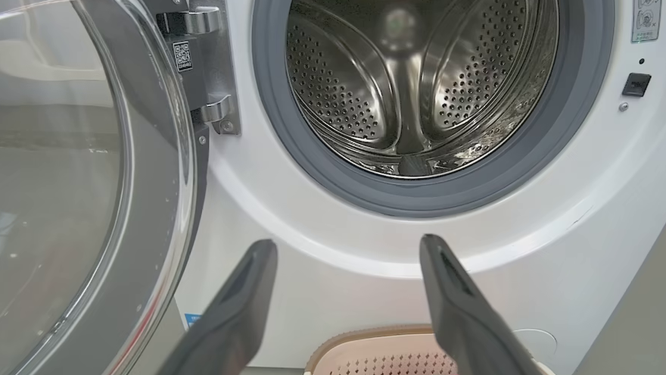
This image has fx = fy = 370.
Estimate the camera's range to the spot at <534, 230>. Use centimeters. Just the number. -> 40.4
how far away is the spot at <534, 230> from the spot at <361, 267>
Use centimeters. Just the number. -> 20.1
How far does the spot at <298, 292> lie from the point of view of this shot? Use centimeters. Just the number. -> 45.7
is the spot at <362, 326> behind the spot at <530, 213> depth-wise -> yes
